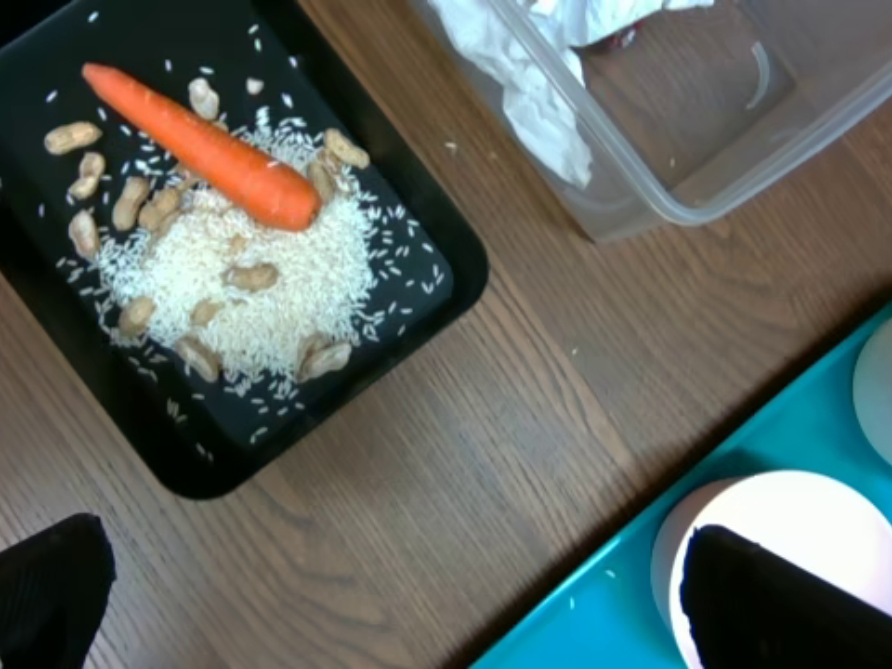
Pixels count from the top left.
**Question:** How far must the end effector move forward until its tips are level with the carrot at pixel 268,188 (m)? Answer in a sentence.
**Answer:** The axial distance from the jaws to the carrot at pixel 268,188 is 0.218 metres.

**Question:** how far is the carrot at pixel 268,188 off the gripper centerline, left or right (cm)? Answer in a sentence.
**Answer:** Laterally, the carrot at pixel 268,188 lies away from the gripper tips by 6.2 centimetres to the left.

